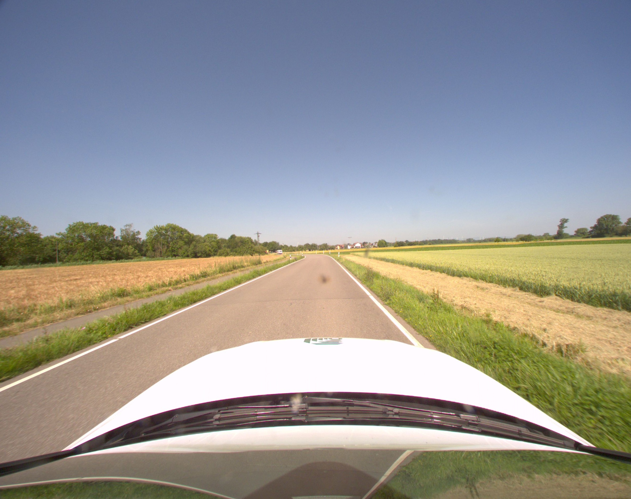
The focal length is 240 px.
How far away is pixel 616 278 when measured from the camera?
27.4 feet

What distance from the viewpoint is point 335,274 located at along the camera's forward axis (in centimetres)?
1430

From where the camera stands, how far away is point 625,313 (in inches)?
246

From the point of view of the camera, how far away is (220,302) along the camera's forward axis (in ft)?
24.8

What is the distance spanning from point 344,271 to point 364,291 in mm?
7907

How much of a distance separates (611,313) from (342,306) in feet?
23.4

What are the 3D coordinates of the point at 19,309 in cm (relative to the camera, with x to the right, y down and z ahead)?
(-925, 185, 726)

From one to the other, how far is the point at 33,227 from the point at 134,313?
301 ft

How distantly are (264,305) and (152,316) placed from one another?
112 inches

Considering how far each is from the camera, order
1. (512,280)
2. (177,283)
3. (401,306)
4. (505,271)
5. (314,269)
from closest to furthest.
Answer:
(401,306), (512,280), (505,271), (177,283), (314,269)

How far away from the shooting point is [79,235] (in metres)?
76.0

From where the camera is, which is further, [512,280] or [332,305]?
[512,280]

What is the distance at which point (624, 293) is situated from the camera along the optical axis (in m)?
6.61

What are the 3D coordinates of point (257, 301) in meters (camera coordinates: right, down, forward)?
(-1.92, 1.62, 7.26)

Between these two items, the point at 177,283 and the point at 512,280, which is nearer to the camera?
the point at 512,280

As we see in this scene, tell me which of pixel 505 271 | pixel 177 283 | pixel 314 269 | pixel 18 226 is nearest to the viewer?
pixel 505 271

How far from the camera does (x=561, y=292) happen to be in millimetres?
8191

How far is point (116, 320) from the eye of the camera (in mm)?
5292

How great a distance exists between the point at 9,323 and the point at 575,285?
17.7m

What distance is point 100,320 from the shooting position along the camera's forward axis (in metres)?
6.06

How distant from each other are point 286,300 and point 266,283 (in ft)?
15.6

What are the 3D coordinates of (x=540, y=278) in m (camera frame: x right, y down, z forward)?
(8.52, 1.16, 9.11)

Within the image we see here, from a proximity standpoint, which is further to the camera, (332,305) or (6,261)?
(6,261)
